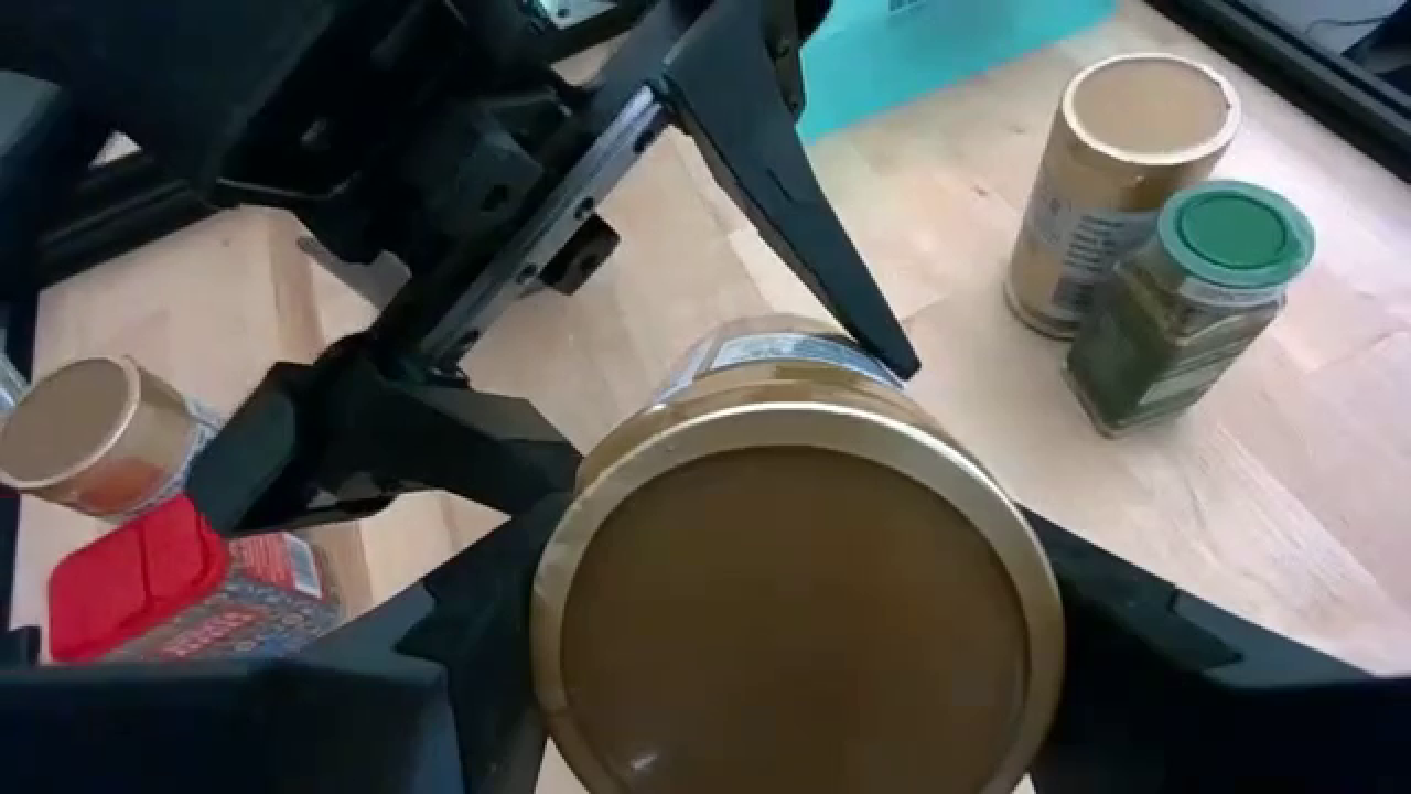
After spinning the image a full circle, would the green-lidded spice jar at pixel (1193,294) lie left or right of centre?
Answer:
right
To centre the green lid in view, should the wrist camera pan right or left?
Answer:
right
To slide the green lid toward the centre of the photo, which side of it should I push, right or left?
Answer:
right
